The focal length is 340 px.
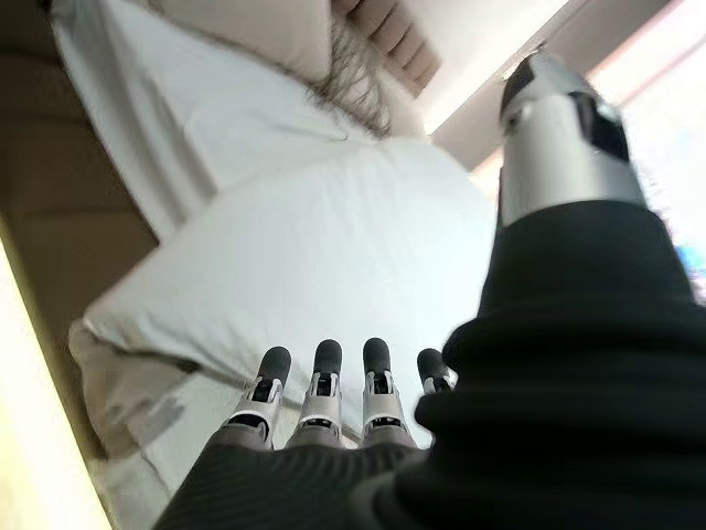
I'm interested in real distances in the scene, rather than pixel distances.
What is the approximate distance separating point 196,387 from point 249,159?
1.263ft

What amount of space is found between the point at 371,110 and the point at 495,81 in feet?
5.202

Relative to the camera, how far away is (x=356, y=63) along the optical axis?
1.136m

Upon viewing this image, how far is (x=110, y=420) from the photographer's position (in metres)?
0.337

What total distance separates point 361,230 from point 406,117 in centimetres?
115.5

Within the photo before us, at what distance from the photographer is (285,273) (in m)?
0.396

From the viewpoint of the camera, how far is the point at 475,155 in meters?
2.725

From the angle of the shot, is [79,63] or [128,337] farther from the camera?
[79,63]

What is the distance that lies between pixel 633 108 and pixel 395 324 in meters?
3.013

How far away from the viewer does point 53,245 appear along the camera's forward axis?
449 millimetres

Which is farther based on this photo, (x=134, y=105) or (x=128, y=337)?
(x=134, y=105)

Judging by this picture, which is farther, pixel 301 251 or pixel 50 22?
pixel 50 22

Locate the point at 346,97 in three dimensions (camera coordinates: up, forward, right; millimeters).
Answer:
(572, 1128, 10)

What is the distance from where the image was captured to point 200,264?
374 millimetres

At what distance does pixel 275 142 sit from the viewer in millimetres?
674

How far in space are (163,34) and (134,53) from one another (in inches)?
4.14

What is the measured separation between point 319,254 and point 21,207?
0.405m

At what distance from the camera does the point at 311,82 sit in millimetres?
1043

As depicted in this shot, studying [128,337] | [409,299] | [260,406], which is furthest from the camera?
[409,299]

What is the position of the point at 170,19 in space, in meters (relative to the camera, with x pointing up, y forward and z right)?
(0.498, 0.677, -0.344)

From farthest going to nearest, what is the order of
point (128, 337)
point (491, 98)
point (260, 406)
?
1. point (491, 98)
2. point (128, 337)
3. point (260, 406)

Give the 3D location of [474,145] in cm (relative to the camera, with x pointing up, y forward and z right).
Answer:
(97.6, 265.7, 102.4)

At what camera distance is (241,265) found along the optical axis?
15.08 inches
